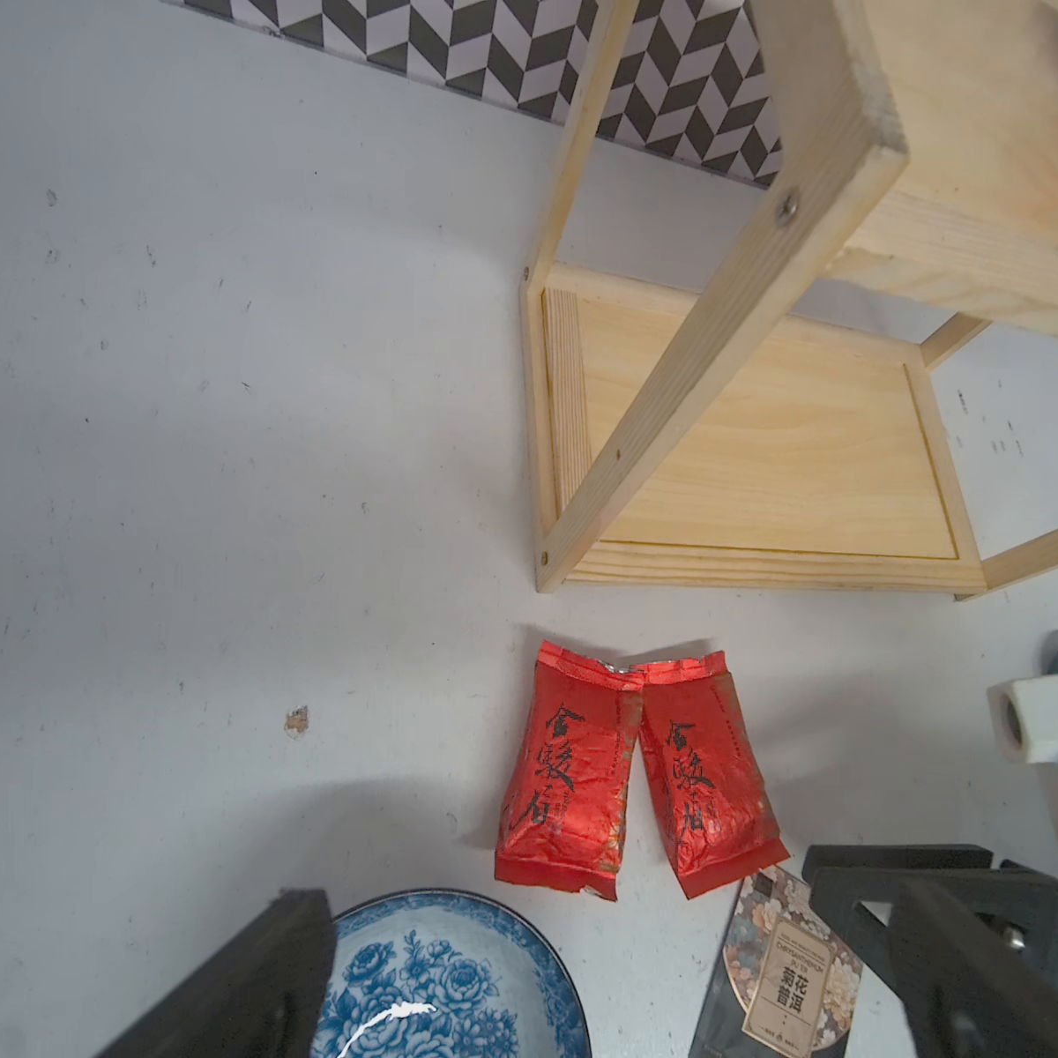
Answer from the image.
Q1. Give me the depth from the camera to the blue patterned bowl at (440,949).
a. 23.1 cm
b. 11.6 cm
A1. a.

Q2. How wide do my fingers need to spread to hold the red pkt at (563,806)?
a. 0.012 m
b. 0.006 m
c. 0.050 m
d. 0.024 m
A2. c.

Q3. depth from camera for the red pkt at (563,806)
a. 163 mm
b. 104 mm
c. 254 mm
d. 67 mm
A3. c.

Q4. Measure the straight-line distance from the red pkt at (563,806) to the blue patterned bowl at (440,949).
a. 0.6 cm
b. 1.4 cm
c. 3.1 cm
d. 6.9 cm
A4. d.

